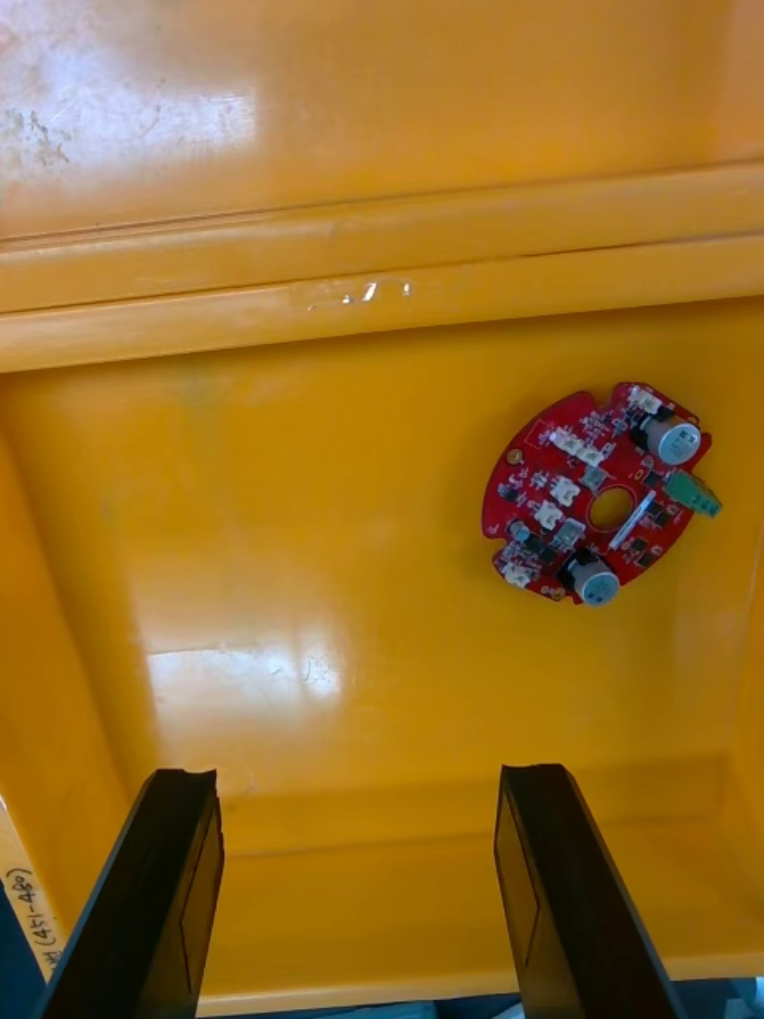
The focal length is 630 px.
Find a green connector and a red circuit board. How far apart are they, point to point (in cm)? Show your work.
Green connector: at (680, 486), depth ≈ 24.0 cm
Red circuit board: at (532, 472), depth ≈ 23.2 cm
Gap across the image ≈ 5.9 cm
Depth gap = 24.0 - 23.2 = 0.8 cm
Total distance = sqrt(gap across the image^2 + depth gap^2) = sqrt(5.9^2 + 0.8^2) = 6.0 cm
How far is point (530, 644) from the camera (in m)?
0.280
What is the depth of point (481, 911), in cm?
29.3
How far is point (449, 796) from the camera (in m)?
0.314
